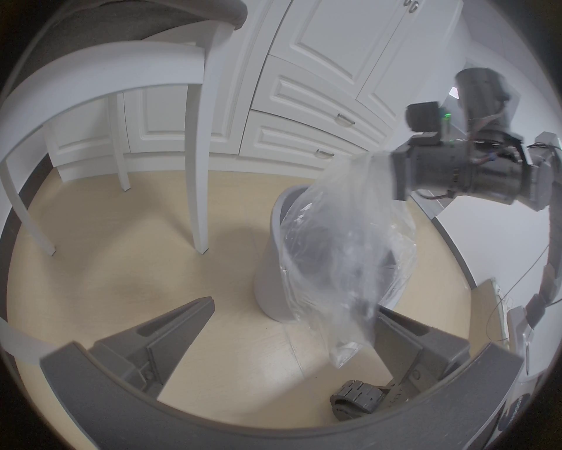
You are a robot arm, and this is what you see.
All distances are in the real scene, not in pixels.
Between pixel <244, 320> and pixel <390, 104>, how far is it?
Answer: 104.3 cm.
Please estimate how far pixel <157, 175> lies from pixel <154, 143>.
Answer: 12.0 cm.
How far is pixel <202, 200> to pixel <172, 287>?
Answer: 21.5 cm.
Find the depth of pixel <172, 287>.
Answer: 28.0 cm.
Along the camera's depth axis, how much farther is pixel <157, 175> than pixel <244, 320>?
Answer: 15.5 cm.
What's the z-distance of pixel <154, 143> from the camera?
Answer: 37.5 cm.
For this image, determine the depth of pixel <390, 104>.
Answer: 51.8 cm.
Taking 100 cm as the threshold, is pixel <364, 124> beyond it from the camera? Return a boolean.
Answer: False
